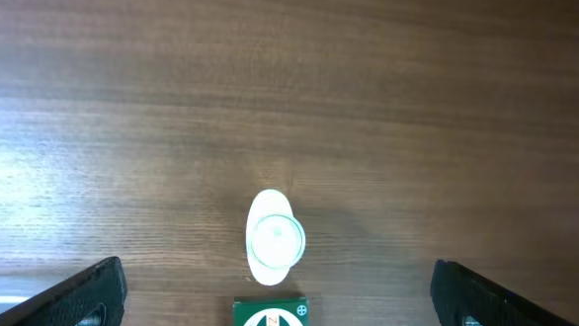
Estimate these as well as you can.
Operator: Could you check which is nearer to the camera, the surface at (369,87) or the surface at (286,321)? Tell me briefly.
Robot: The closer one is the surface at (286,321).
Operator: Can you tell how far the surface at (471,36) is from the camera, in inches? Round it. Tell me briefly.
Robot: Close to 15 in.
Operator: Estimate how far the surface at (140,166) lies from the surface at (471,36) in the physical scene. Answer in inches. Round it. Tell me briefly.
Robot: It comes to 15 in.
